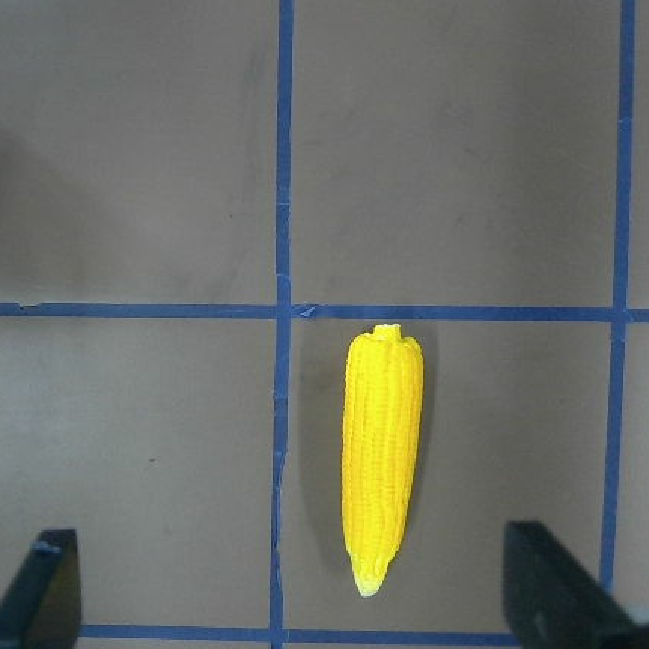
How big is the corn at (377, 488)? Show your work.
Real size ≈ 19.0 cm
Endpoints: (370, 596), (388, 325)
Size in pixels = sqrt((388 - 370)^2 + (596 - 325)^2) = 272 px
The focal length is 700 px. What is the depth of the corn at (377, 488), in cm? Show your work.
Distance from the camera = focal length * real size / size in pixels = 700 * 19.0 / 272 = 48.9 cm
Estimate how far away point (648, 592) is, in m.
0.502
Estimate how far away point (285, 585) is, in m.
0.509
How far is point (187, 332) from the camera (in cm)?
50.1
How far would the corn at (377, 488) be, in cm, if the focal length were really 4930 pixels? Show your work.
Distance from the camera = focal length * real size / size in pixels = 4930 * 19.0 / 272 = 344.4 cm
